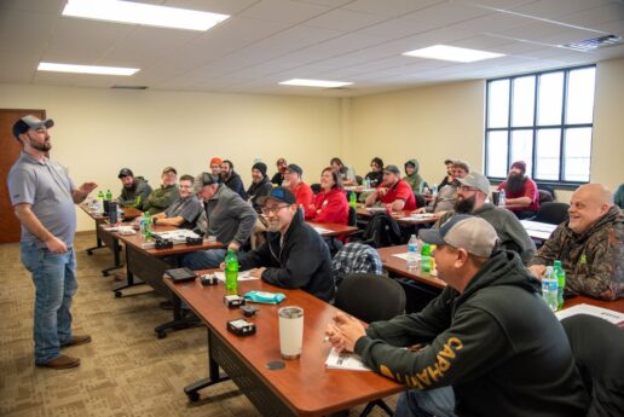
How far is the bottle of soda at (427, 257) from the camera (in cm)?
296.5
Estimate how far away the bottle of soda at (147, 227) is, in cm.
448.6
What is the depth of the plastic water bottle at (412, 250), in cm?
326.6
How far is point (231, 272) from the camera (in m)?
2.484
